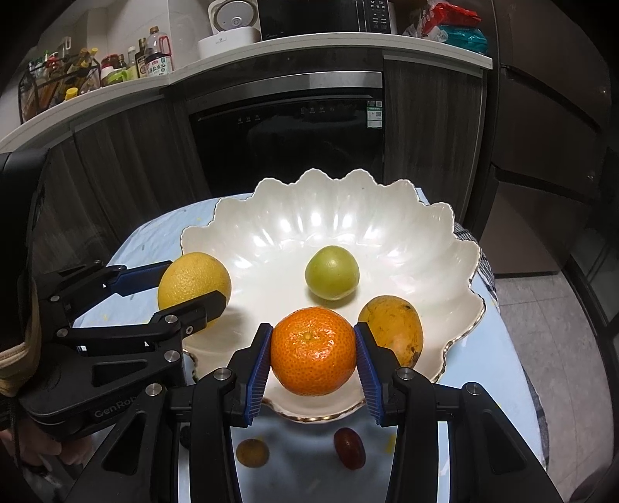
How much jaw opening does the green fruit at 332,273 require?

The physical width of the green fruit at 332,273 comes out to 47mm.

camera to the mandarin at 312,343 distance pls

The picture puts the mandarin at 312,343 at a depth of 99mm.

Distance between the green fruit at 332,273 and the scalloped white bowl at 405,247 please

The distance from the green fruit at 332,273 to the scalloped white bowl at 405,247 is 105mm.

